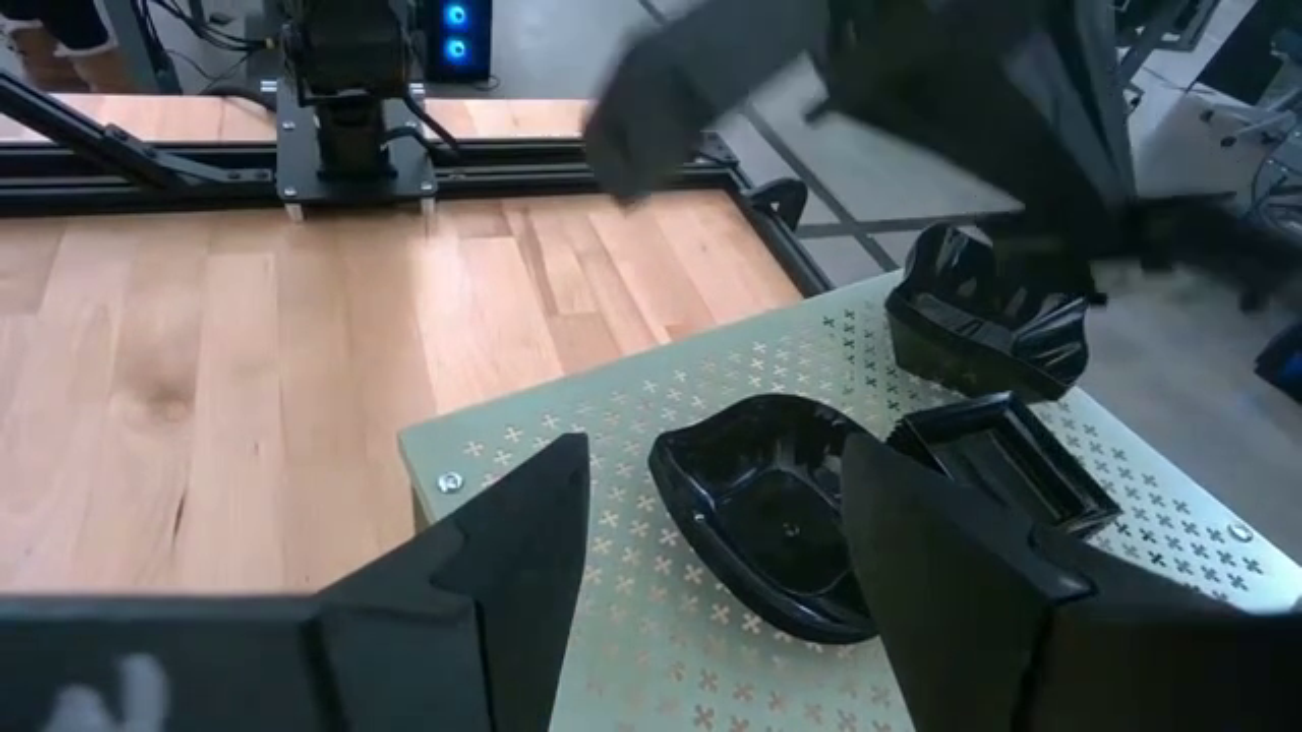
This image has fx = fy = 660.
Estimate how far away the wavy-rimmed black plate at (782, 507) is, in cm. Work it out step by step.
Real span: about 8.1 cm
Edges: (750, 397), (768, 620)
Apparent span = sqrt((768 - 750)^2 + (620 - 397)^2) = 224 px
Depth = focal length * real span / apparent span = 660 * 8.1 / 224 = 23.9 cm
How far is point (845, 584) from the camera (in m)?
0.230
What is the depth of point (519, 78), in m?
2.557
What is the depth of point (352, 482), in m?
0.393
